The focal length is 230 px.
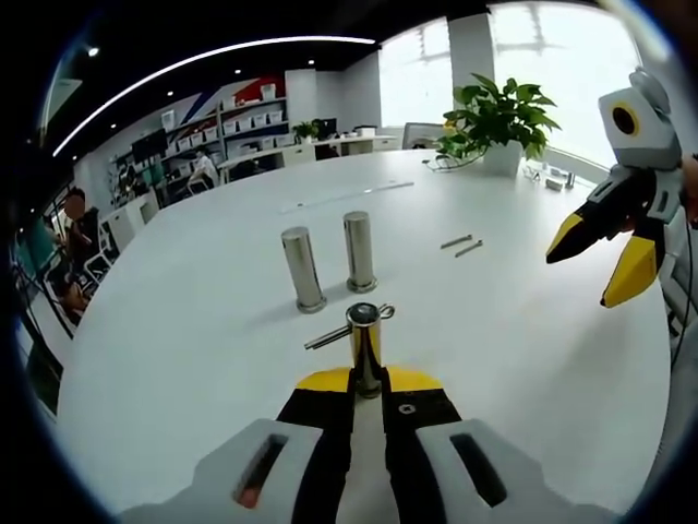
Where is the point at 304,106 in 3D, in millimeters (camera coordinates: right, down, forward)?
(-1336, -3628, 4216)

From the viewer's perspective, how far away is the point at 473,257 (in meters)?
0.230

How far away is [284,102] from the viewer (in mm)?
3962

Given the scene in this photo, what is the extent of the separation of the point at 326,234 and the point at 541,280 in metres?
0.261

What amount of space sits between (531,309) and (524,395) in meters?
0.085

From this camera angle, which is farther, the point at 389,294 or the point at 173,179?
the point at 173,179

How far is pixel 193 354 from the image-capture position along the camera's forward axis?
13.7 cm

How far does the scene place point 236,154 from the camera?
3.944 m

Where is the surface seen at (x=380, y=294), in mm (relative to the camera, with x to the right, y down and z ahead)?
(14, 23, 191)

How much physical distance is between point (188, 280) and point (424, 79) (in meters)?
3.831

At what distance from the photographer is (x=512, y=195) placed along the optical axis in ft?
1.413

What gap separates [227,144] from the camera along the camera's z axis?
3.784 metres

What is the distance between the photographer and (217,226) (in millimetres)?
360

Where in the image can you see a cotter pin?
(333, 335)

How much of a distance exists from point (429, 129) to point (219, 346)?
2.257 meters

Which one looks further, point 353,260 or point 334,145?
point 334,145

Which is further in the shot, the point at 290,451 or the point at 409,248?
the point at 409,248

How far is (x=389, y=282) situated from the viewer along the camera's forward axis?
0.667 ft

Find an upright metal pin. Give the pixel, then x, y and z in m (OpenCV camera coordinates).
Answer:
(365, 347), at (0.001, 0.035, 0.094)
